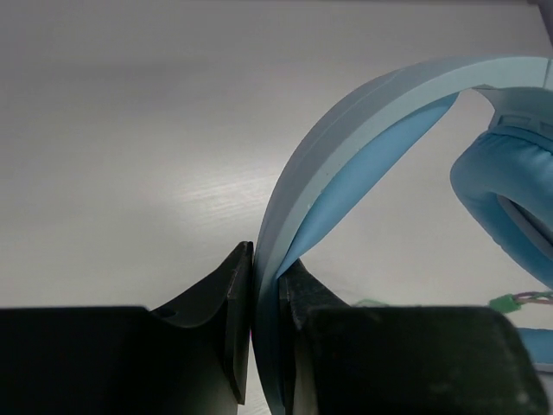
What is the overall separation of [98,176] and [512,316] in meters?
0.579

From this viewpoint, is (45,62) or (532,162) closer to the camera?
(532,162)

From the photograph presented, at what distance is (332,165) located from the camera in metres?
0.104

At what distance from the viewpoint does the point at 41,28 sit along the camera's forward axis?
13.93 inches

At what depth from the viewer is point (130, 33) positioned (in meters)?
0.384

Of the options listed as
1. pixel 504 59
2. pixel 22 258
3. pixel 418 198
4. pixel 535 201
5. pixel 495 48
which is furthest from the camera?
pixel 495 48

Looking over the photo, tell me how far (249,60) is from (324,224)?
0.371m

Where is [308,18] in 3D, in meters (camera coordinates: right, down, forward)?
(0.040, -0.270, 0.467)

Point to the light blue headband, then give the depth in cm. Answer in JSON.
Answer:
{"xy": [346, 147], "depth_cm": 10.3}

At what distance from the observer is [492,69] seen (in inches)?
4.17

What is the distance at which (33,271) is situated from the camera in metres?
0.313

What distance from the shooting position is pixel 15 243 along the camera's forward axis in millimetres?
312

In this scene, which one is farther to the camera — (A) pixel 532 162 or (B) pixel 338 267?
(B) pixel 338 267

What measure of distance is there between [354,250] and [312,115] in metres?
0.182

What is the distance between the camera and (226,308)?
0.080 m

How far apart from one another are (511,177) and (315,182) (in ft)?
0.326

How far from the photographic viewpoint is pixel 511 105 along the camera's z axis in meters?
0.134

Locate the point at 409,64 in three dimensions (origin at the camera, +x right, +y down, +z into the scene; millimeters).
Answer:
(200, -225, 511)
